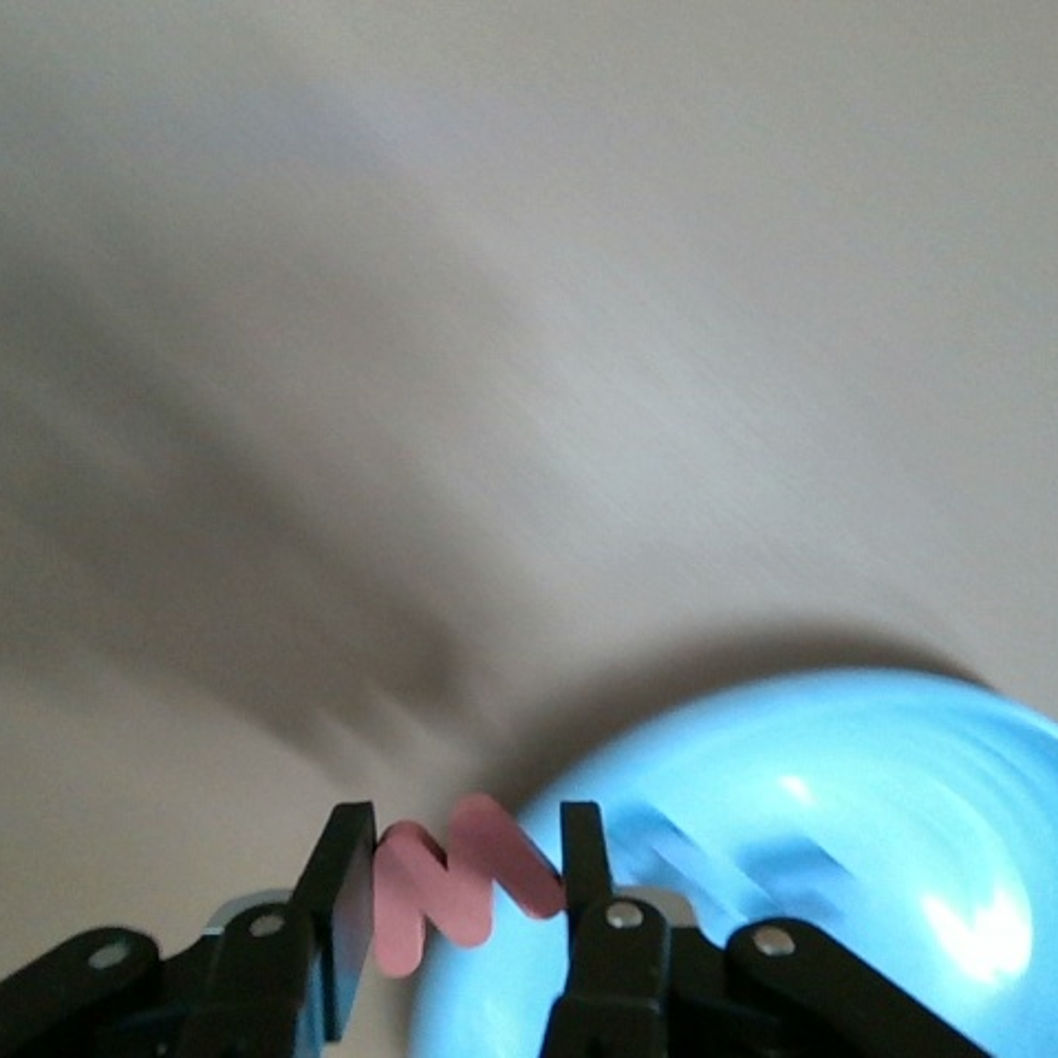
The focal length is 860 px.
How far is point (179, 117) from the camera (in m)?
0.170
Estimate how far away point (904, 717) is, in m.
0.204
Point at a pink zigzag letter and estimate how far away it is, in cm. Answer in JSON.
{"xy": [461, 878], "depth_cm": 15.7}
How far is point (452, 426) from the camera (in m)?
0.190
